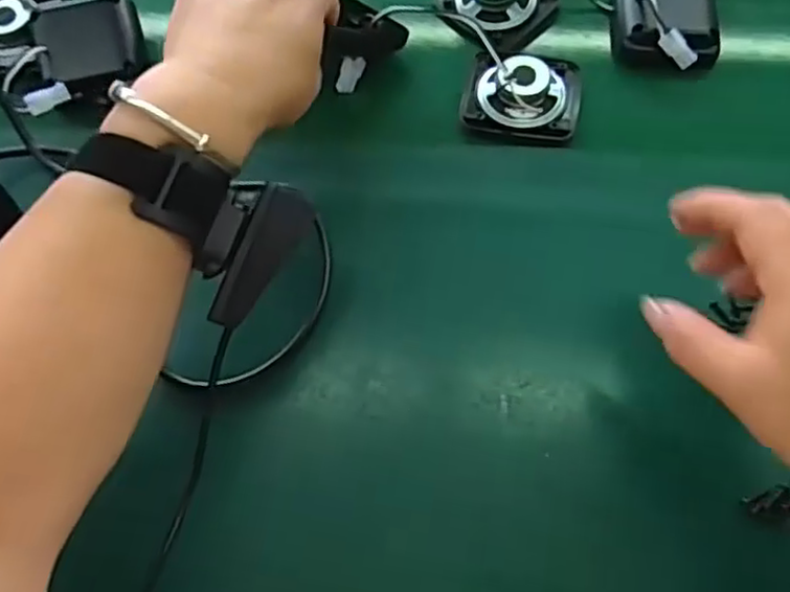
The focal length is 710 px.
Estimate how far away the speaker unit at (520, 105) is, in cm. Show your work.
Edge pixels: (461, 99), (581, 99)
Real size ≈ 7.5 cm
Size in pixels = 581 - 461 = 120 px
Depth = focal length · real size / size in pixels = 710 · 7.5 / 120 = 44.4 cm
